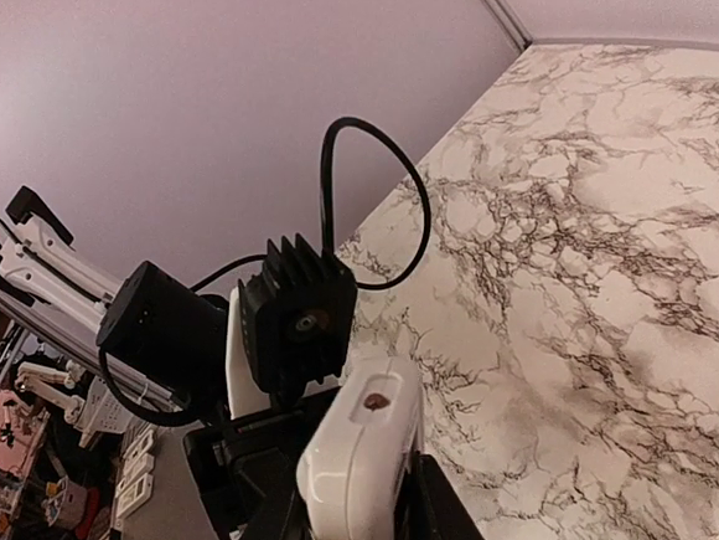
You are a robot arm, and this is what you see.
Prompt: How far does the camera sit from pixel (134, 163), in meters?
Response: about 0.610 meters

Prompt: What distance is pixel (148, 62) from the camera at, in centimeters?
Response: about 55.7 centimeters

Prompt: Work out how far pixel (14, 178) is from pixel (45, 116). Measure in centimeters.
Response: about 11.9 centimeters

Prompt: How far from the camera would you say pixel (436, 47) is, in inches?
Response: about 27.3 inches

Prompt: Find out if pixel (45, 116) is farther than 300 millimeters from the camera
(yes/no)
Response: yes

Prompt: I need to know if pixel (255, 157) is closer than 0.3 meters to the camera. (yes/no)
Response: no

